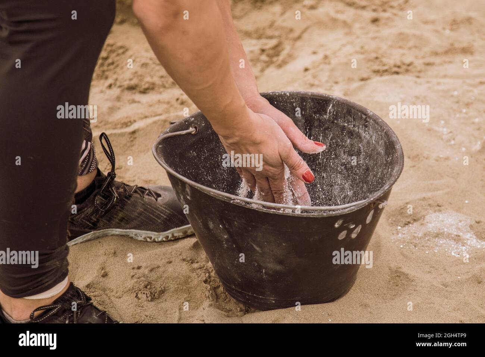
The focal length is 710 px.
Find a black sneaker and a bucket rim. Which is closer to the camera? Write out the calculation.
Black sneaker: at (127, 210), depth ~ 121.0 cm
Bucket rim: at (285, 207), depth ~ 90.2 cm
Depths: 90.2 < 121.0
Answer: bucket rim
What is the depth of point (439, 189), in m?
1.33
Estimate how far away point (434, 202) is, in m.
1.30
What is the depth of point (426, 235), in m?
1.23
